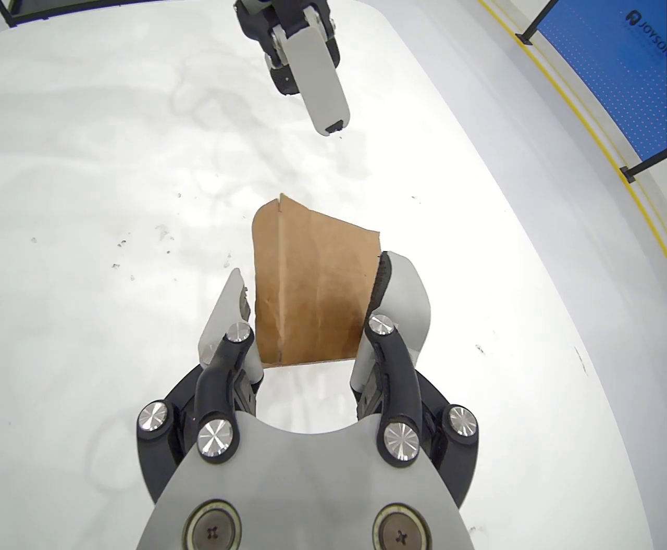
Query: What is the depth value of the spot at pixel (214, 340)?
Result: 94 millimetres from the camera.
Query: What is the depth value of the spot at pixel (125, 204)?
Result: 225 millimetres from the camera.
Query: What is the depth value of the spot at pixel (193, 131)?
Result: 260 millimetres from the camera.
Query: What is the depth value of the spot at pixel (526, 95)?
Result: 1647 millimetres from the camera.
